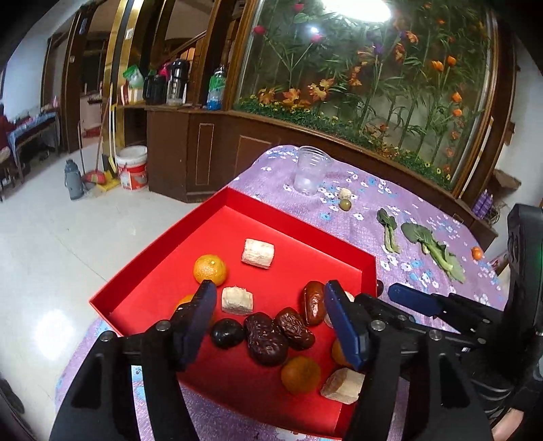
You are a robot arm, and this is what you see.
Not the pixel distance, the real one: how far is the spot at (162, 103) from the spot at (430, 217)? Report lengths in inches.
66.8in

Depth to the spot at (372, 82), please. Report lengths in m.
0.955m

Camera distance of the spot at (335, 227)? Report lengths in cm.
35.5cm

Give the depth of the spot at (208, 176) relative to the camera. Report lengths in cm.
152.2cm

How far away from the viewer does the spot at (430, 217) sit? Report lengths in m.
0.542m

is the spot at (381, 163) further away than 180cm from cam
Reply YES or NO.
NO

